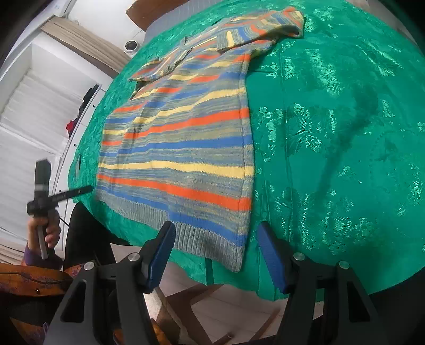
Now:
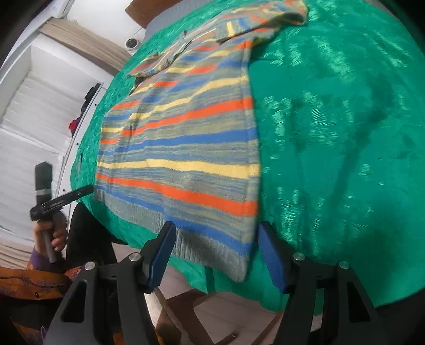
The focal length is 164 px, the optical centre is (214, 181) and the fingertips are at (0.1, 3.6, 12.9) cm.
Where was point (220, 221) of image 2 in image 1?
[219, 216]
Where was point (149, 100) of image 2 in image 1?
[152, 105]
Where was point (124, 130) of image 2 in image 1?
[128, 133]
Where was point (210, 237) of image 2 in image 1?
[210, 230]
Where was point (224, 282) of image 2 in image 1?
[222, 274]
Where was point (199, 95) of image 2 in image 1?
[202, 104]
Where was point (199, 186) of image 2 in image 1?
[201, 185]
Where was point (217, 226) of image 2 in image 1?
[216, 221]
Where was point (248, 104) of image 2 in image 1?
[245, 114]
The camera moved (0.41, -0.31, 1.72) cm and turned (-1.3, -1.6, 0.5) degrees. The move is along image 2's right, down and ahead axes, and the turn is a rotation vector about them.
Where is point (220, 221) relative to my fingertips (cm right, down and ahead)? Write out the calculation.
Match in image 1: (219, 216)
Lens distortion: small
Corrected for the turn = (219, 216) rotated by (1.3, 1.6, -0.5) degrees = (224, 212)
Shift in y = 212 - 221 = -9 px, too small to triangulate
Estimated depth ≈ 11.5 cm
Right of the camera = (x - centre x) × depth / focal length = (220 - 214) × 11.5 / 164 = 0.4 cm
Down from the camera = (y - centre y) × depth / focal length = (221 - 181) × 11.5 / 164 = 2.8 cm
From the fingertips = (right, down, depth) - fingertips = (0.4, 2.8, 11.5) - (0.1, 3.6, 12.9) = (0.3, -0.8, -1.4) cm
Is that point where the fingertips would close? maybe
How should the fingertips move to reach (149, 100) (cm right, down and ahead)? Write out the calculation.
Match in image 1: (152, 105)
Lens distortion: too large to triangulate
Estimated depth ≈ 22.1 cm
Right of the camera ≈ -10.3 cm
Down from the camera ≈ -12.7 cm
From the fingertips = (right, down, depth) - fingertips = (-10.3, -12.7, 22.1) - (0.1, 3.6, 12.9) = (-10.4, -16.3, 9.2) cm
Is that point where the fingertips would close? no
